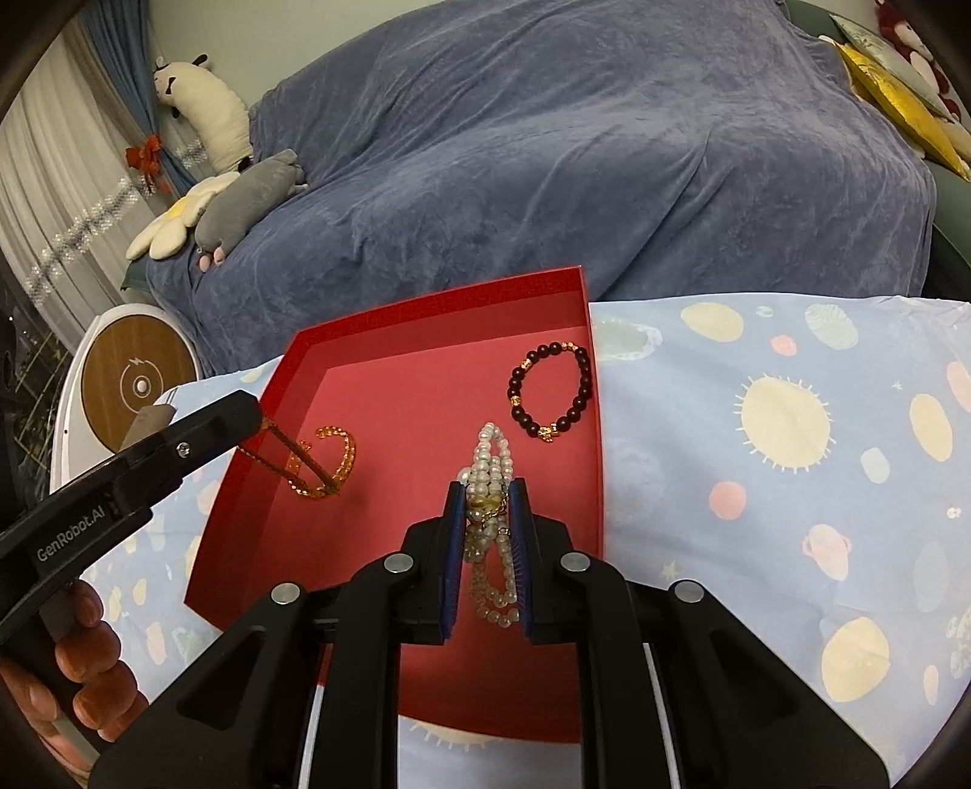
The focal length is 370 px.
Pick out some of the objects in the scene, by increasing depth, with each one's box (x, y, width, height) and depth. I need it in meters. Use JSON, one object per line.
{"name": "dark bead bracelet", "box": [507, 342, 85, 100], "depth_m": 0.204}
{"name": "gold bracelet", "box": [239, 418, 117, 81], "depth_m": 0.230}
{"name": "red box", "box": [186, 268, 417, 474], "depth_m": 0.272}
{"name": "gray plush toy", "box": [195, 149, 113, 122], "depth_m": 0.886}

